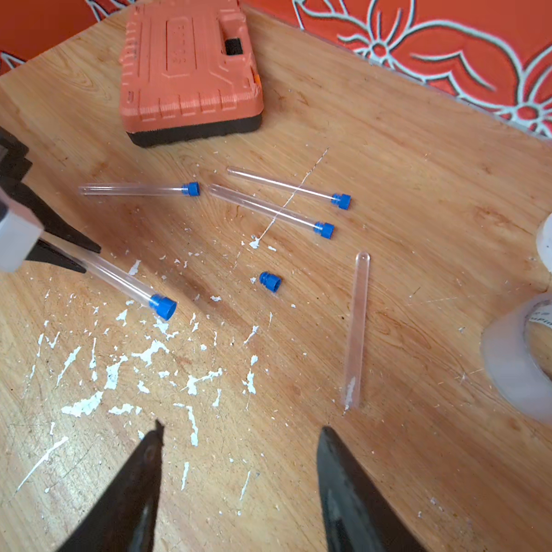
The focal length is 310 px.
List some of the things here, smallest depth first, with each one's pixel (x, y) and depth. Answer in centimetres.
blue cap: [272, 282]; 32.2 cm
orange plastic case: [189, 71]; 42.6 cm

